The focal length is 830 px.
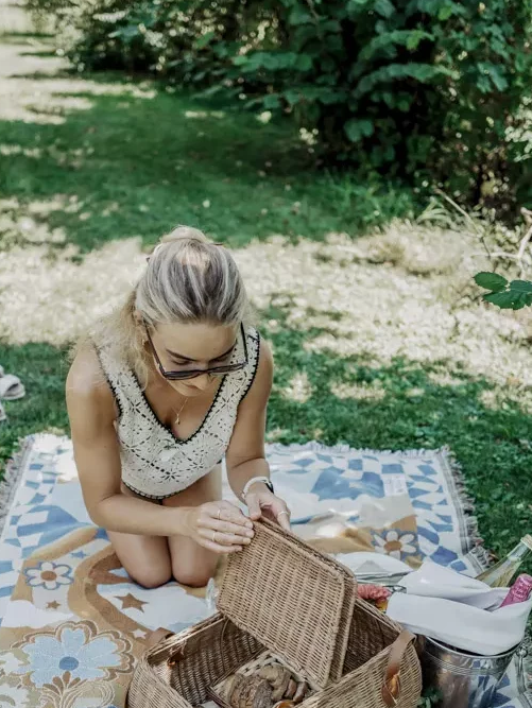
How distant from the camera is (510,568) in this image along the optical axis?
2886 mm

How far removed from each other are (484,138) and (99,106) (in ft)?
21.4

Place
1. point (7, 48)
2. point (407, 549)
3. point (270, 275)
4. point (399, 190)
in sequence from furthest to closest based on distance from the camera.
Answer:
point (7, 48) > point (399, 190) > point (270, 275) > point (407, 549)

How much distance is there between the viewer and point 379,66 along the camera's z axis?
778 cm

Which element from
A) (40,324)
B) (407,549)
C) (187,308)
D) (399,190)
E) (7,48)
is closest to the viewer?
(187,308)

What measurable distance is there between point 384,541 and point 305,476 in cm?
58

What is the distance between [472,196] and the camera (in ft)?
25.1

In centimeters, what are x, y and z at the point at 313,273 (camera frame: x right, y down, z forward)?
(36, -61, 650)

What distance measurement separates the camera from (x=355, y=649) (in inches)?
104

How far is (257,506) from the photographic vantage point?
8.64ft

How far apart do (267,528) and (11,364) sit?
114 inches

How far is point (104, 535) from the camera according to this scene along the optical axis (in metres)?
3.47

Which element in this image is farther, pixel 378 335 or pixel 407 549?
pixel 378 335

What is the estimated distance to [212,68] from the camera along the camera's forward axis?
43.0 ft

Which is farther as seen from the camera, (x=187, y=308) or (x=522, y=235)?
(x=522, y=235)

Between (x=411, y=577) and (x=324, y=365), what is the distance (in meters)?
2.47

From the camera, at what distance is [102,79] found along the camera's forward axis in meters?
14.6

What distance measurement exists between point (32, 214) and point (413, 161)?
3460 millimetres

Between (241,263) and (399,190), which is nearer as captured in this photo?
(241,263)

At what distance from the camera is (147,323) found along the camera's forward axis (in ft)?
8.02

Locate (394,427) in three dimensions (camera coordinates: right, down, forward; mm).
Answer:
(687, 398, 4514)

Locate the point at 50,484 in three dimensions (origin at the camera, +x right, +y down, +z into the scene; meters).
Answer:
(-1.01, 0.61, 3.82)

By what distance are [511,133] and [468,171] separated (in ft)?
2.82
